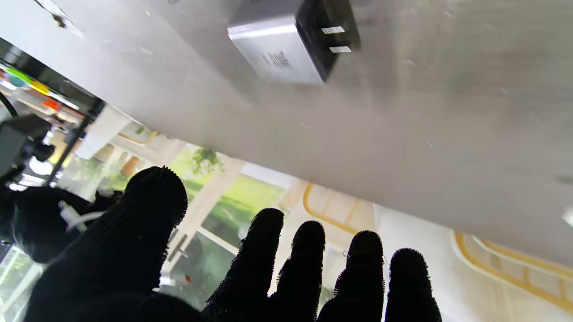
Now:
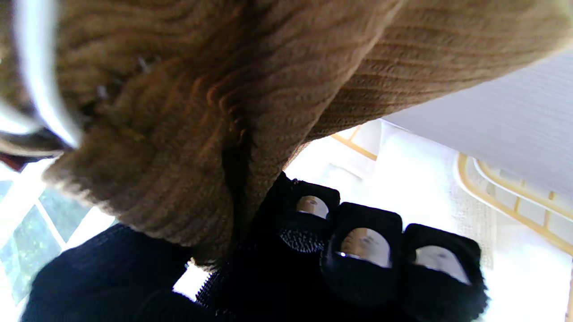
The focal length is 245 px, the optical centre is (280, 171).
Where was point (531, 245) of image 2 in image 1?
[554, 320]
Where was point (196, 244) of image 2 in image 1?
out of view
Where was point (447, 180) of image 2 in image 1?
[450, 257]
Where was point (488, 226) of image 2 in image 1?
[503, 305]
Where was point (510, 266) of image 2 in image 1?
out of view
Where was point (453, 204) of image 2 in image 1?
[461, 282]
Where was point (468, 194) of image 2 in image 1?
[474, 270]
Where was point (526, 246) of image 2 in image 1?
out of view
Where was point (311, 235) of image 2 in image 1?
out of view
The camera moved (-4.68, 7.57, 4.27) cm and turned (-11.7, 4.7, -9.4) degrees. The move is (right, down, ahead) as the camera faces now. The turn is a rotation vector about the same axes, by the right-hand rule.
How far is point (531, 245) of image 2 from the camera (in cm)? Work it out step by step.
In image 1: (554, 320)
Lens distortion: too large to triangulate
Depth ≈ 32.4 cm
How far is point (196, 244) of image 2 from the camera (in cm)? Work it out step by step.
In image 1: out of view, so can't triangulate
Depth ≈ 9.4 cm
